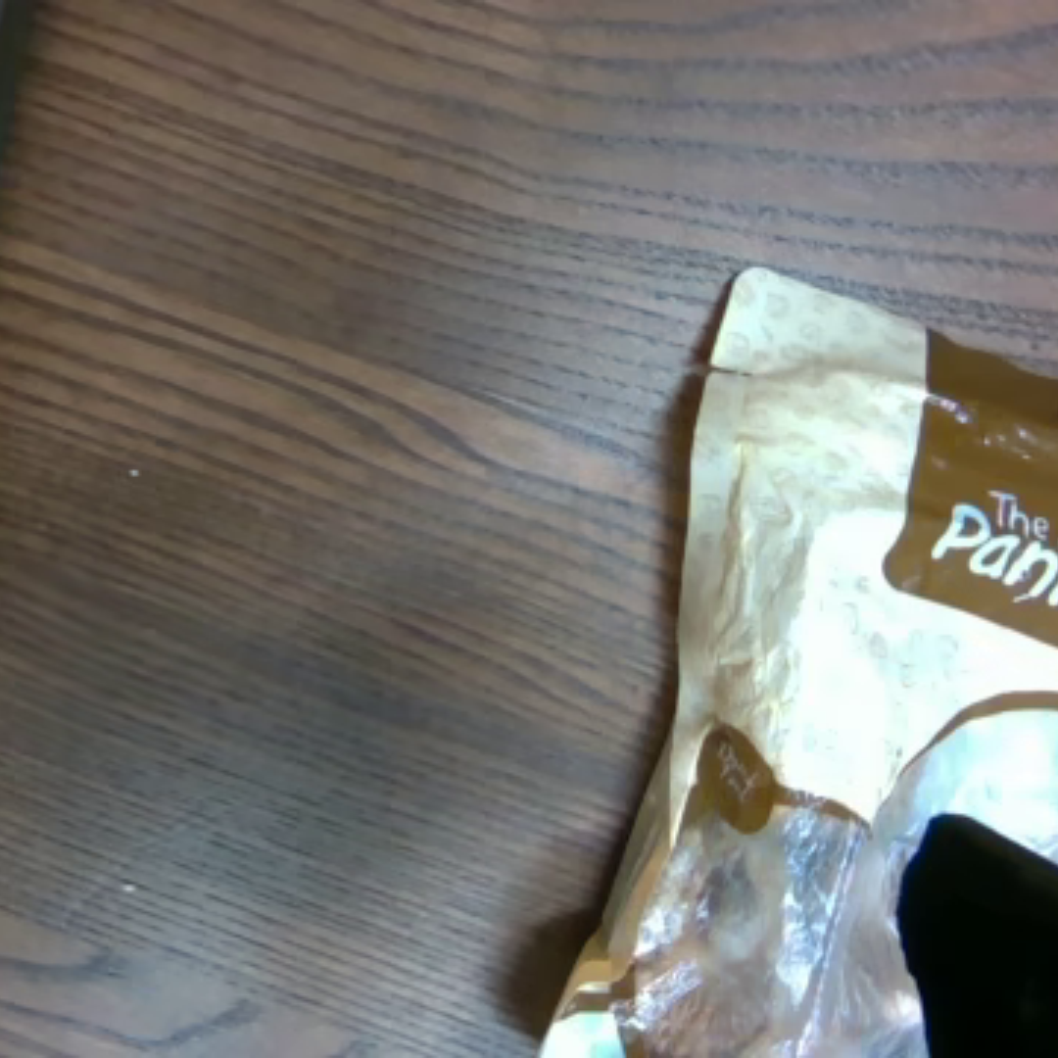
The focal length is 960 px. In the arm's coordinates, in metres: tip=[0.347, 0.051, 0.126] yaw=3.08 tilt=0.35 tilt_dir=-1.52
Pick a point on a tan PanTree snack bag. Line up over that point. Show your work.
Tan PanTree snack bag: pixel (1009, 556)
Where the gripper would land: (413, 615)
Gap right in the image ≈ 0.122 m
Gap up in the image ≈ 0.020 m
Image right, in the arm's axes = (cos(yaw), sin(yaw)) = (cos(3.08), sin(3.08)) = (-0.998, 0.062)
Image up, in the arm's axes = (-sin(yaw), cos(yaw)) = (-0.062, -0.998)
Move = gap right * image right + gap up * image up = 0.122 * (-0.998, 0.062) + 0.020 * (-0.062, -0.998) = (-0.123, -0.012) m
New position = tip + move = (0.347, 0.051) + (-0.123, -0.012) = (0.224, 0.039) m
Distance to move = sqrt((-0.123)^2 + (-0.012)^2) = 0.124 m
Lined up already (within 0.02 m)? 0.124 >= 0.02, so no
